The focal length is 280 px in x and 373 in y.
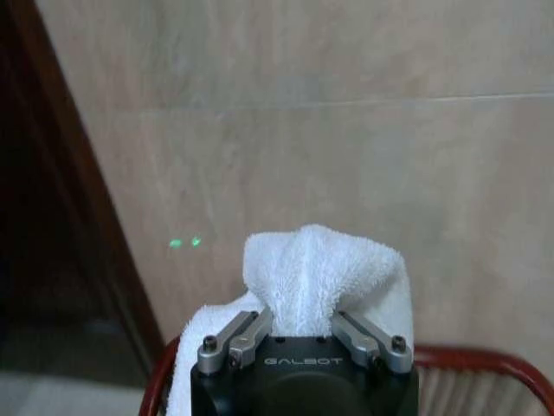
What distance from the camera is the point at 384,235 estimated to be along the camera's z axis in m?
0.321
